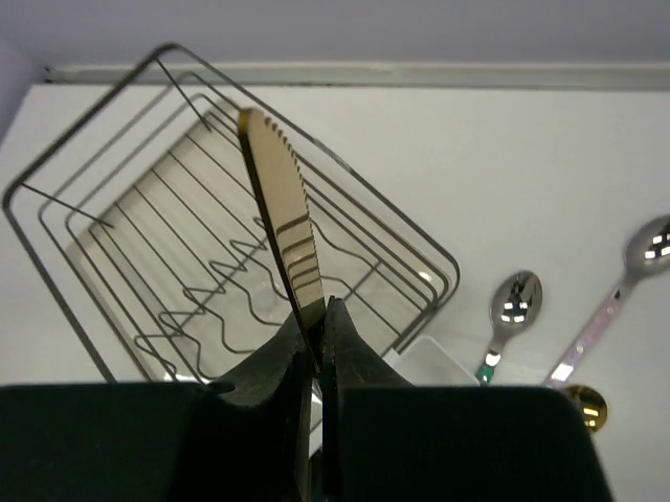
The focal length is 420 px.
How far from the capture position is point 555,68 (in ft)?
1.568

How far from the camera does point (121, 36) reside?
60.6 cm

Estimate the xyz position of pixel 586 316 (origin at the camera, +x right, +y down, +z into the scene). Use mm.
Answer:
(232, 58, 381)

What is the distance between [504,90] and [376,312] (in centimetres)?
30.7

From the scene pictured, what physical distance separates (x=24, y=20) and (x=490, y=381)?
2.664 ft

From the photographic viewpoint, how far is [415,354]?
276 millimetres

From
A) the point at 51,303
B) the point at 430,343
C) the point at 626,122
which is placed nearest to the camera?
the point at 430,343

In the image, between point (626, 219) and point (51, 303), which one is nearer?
point (626, 219)

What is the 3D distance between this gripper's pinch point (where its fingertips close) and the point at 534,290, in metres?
0.296

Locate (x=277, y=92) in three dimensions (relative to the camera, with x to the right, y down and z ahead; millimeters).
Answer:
(-80, -219, 558)

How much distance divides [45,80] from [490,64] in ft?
2.426

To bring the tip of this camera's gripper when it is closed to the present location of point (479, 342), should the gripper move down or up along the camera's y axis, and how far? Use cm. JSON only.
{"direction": "down", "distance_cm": 6.6}

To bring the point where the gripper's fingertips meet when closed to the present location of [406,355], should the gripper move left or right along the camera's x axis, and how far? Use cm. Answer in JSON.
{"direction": "right", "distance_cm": 5.1}

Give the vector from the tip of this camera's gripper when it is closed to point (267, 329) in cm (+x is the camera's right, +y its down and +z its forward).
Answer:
(-6.5, 5.8, 27.1)

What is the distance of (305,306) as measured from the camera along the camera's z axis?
104 millimetres

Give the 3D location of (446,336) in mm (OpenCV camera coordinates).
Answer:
(107, 81, 405)

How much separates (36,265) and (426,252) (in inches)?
15.09

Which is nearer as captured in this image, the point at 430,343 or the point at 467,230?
the point at 430,343

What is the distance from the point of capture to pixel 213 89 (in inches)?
22.36

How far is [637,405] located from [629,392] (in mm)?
11

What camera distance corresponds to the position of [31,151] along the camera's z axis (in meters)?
0.641

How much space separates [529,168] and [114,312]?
0.498 m

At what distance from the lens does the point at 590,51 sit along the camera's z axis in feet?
1.489

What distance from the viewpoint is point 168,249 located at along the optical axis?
47.4cm

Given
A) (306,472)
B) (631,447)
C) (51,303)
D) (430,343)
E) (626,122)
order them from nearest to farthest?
(306,472)
(430,343)
(631,447)
(626,122)
(51,303)

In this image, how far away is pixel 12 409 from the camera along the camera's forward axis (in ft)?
0.107

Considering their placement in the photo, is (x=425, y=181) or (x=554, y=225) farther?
(x=425, y=181)
